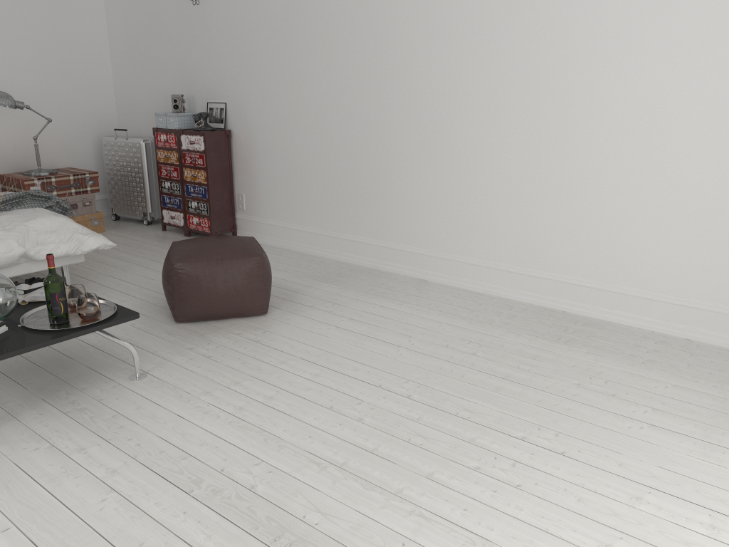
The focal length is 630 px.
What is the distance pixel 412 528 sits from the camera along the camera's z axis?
193cm

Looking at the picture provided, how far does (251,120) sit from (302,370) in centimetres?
284

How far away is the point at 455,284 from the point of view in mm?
4237

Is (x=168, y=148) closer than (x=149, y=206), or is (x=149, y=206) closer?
(x=168, y=148)

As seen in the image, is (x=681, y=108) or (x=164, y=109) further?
(x=164, y=109)

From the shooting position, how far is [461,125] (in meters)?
3.96

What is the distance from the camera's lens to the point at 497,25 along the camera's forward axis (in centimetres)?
367

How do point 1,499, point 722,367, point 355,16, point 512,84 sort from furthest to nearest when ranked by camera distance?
point 355,16, point 512,84, point 722,367, point 1,499

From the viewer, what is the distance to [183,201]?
5557 millimetres

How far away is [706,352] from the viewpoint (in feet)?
10.5

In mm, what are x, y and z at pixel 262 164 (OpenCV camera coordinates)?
(-844, -897, 5216)

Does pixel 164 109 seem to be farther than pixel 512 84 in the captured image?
Yes

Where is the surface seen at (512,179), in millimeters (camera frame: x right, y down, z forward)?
(896, -572, 3828)

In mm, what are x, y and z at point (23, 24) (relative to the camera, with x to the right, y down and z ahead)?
(-3037, -2214, 5617)

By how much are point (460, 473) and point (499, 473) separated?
5.4 inches

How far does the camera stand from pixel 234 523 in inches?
77.0

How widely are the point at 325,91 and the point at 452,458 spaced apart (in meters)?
3.12

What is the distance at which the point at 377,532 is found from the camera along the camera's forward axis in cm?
191

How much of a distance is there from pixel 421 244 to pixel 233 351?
168 centimetres

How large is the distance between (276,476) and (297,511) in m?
0.21

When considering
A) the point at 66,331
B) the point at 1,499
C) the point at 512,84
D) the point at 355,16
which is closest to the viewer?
the point at 1,499

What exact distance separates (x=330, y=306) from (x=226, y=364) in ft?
3.12

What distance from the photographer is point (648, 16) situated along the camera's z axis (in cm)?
316
